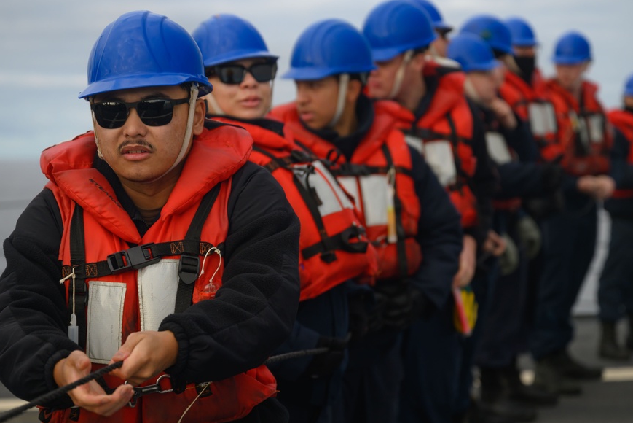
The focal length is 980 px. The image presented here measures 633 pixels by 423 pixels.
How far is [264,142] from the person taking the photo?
3.63 m

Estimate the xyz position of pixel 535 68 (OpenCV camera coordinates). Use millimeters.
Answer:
(1886, -1235, 8402)

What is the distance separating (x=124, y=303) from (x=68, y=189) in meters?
0.34

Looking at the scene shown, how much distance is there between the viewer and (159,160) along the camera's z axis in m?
2.60

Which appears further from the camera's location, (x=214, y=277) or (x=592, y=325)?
(x=592, y=325)

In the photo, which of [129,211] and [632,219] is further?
[632,219]

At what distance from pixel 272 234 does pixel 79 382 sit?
645mm

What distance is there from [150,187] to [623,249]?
23.7ft

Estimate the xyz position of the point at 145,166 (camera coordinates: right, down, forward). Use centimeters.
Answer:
(-45, -12, 258)

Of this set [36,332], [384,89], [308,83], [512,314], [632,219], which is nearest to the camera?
[36,332]

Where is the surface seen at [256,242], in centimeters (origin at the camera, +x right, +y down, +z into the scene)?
(-16, 8, 255)

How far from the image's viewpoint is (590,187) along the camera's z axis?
7.96 metres

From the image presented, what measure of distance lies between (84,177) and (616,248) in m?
7.41

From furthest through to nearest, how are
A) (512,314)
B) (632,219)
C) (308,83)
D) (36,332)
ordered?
(632,219) → (512,314) → (308,83) → (36,332)

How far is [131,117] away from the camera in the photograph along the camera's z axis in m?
2.55

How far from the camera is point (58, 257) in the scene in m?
2.51

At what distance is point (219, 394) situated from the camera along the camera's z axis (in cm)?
259

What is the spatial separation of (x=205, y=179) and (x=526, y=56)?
20.7ft

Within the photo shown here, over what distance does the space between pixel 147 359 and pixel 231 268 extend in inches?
15.4

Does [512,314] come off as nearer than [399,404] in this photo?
No

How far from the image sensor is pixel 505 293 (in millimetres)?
7056

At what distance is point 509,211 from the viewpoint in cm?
702

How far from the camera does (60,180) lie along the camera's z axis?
258cm
